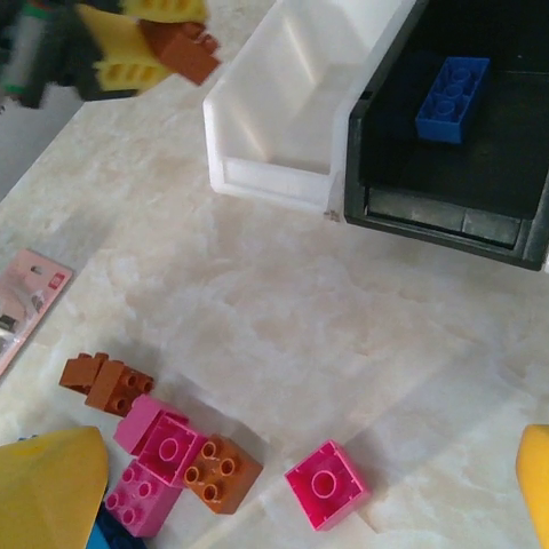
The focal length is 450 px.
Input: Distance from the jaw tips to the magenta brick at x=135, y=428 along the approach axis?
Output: ~13.7 cm
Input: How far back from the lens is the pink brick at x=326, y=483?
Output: ~22.9 cm
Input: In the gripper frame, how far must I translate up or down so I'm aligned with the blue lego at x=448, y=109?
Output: Up by 4.3 cm
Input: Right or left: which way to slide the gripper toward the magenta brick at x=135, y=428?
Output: Left
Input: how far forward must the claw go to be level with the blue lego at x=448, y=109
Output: ~26.7 cm
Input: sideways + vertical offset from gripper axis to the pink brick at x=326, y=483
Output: Right by 0.8 cm, down by 12.1 cm
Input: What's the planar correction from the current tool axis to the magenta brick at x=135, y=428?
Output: Left by 10.6 cm, down by 12.8 cm
